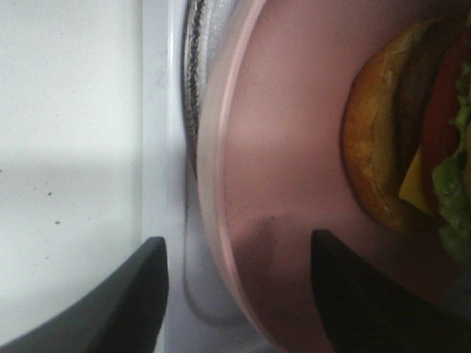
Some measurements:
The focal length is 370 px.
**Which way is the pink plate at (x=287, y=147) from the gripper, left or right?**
right

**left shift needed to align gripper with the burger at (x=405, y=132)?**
No

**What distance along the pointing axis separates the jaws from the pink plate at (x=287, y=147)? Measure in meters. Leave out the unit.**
0.057

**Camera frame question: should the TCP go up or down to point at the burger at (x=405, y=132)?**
up

